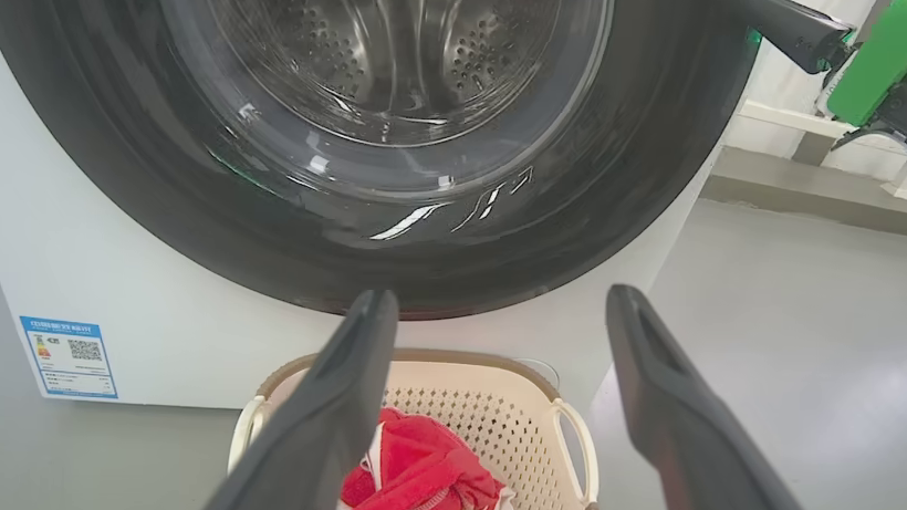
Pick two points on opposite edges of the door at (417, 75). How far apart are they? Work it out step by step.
Actual size ≈ 47.5 cm
Edge pixels: (13, 75), (748, 75)
Size in the image = 748 − 13 = 735 px
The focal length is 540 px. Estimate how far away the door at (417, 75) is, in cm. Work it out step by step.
Distance = focal length × actual size ÷ size in the image = 540 × 47.5 ÷ 735 = 34.9 cm
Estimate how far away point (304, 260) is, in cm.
42.8
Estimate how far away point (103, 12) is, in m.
0.32
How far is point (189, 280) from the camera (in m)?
0.46
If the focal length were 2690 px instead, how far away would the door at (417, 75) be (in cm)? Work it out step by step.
Distance = focal length × actual size ÷ size in the image = 2690 × 47.5 ÷ 735 = 173.8 cm
